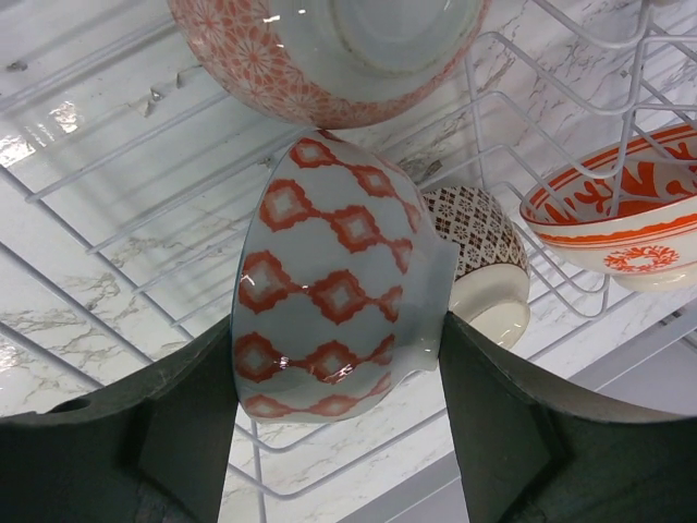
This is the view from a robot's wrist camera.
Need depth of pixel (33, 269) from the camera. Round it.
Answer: Its depth is about 20 cm.
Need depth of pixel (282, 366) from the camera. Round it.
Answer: Its depth is about 12 cm.
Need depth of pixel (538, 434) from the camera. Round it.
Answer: Its depth is about 7 cm.
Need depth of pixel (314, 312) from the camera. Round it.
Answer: Its depth is about 12 cm.
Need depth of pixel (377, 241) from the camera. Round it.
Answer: Its depth is about 12 cm.
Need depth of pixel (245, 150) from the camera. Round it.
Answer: Its depth is about 21 cm.
